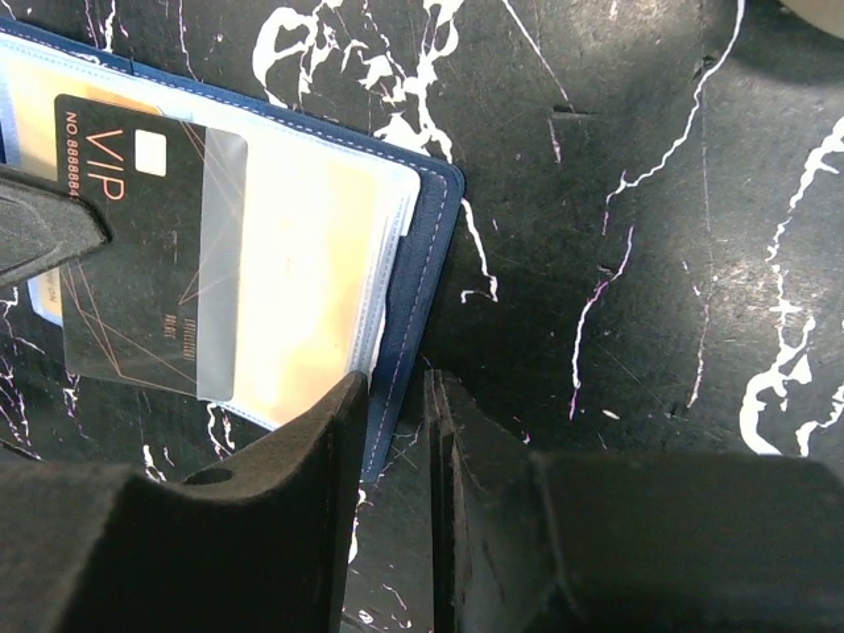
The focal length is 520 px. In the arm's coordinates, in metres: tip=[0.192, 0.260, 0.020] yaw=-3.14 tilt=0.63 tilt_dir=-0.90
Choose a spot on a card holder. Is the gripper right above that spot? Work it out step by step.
Card holder: at (409, 251)
Spot straight below the gripper: (399, 375)
Gap right in the image ≈ 0.003 m
Gap up in the image ≈ 0.038 m
Image right, in the arm's axes = (cos(yaw), sin(yaw)) = (cos(-3.14), sin(-3.14)) = (-1.000, -0.002)
Image up, in the arm's axes = (-sin(yaw), cos(yaw)) = (0.002, -1.000)
Move = gap right × image right + gap up × image up = 0.003 × (-1.000, -0.002) + 0.038 × (0.002, -1.000) = (-0.003, -0.038) m
Target = tip + move = (0.192, 0.260) + (-0.003, -0.038) = (0.189, 0.222) m
Distance to move = √((-0.003)² + (-0.038)²) = 0.038 m
Lined up (within 0.02 m)? 0.038 ≥ 0.02, so no
